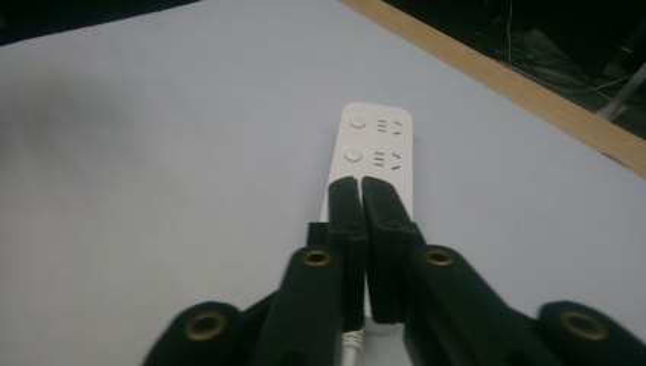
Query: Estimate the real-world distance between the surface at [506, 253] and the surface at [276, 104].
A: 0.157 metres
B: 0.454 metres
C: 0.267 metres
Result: C
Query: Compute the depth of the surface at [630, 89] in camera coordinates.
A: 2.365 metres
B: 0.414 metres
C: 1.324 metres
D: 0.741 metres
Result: C
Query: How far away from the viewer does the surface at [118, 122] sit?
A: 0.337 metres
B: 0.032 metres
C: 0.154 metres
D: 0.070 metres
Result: A
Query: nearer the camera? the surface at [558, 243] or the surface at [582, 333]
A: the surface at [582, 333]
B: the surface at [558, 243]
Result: A
